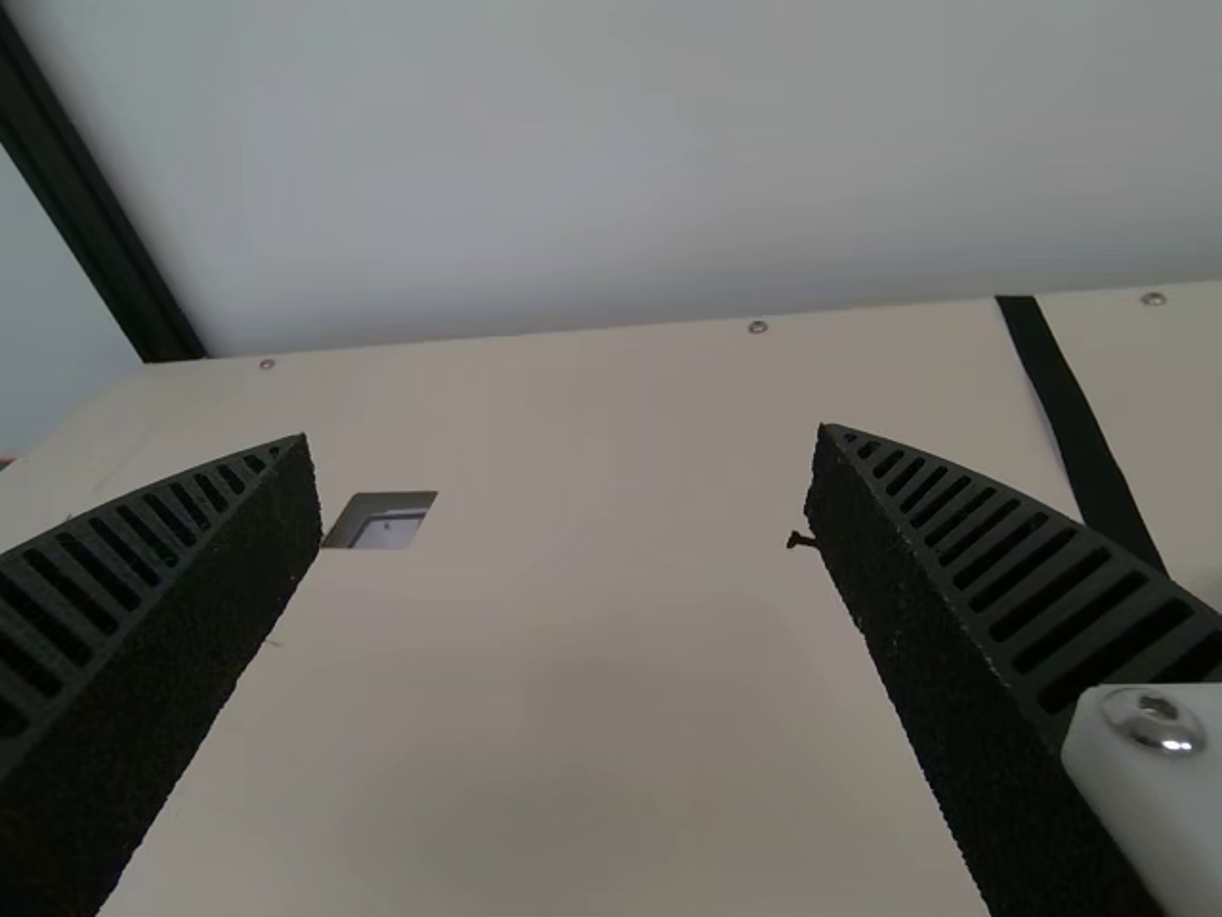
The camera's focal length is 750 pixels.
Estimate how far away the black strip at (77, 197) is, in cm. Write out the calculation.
Physical size ~ 5.4 cm
Endpoints: (48, 215), (103, 182)
Apparent size = sqrt((103 - 48)**2 + (215 - 182)**2) = 64 px
Distance from the camera = focal length * physical size / apparent size = 750 * 5.4 / 64 = 63.3 cm
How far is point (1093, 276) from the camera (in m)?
0.546
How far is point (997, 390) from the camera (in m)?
0.445
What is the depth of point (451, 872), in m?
0.285
